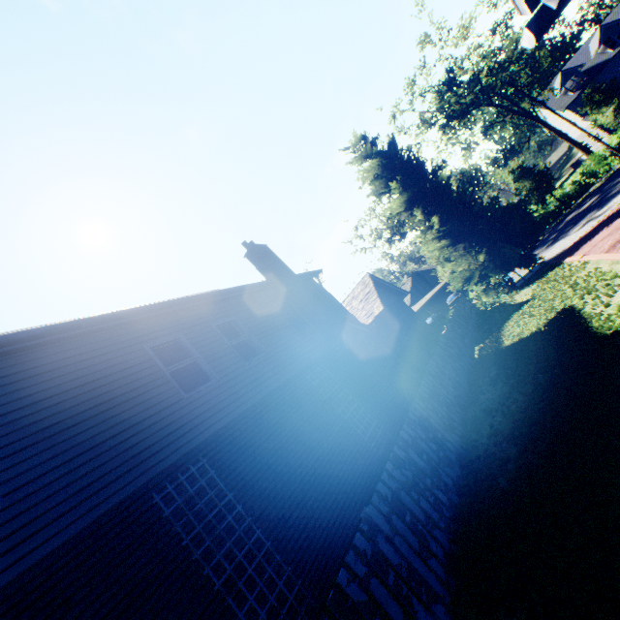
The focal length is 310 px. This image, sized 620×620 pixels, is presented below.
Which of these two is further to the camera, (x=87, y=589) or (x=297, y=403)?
(x=297, y=403)

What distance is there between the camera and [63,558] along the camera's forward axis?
4.07 meters

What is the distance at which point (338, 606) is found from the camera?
2.65 m

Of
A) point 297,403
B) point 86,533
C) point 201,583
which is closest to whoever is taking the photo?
point 86,533

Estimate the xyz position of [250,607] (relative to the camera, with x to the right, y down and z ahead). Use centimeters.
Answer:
(-92, 459, 478)

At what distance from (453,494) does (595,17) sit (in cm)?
9573

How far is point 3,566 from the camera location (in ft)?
12.3

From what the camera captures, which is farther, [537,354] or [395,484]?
[537,354]

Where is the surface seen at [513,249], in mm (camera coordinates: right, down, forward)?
(11131, -3305, 16922)

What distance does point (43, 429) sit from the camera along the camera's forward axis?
493cm

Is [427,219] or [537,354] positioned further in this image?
[427,219]

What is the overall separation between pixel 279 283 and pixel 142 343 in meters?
6.00

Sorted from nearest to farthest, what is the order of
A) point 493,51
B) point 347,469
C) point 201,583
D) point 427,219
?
point 201,583 < point 347,469 < point 427,219 < point 493,51

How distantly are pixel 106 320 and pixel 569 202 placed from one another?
3932 cm

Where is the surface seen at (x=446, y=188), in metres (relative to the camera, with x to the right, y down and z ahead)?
(7.81, -6.98, 17.80)

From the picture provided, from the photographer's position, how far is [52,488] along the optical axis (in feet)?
14.8

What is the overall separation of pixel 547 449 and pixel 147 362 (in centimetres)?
720

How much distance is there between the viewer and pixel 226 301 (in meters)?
9.92

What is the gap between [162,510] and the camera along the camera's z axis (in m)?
5.04

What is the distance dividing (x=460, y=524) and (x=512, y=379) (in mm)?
3445

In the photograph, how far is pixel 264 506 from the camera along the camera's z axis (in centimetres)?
600

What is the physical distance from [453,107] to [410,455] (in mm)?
39177

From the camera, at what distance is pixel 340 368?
1080 centimetres
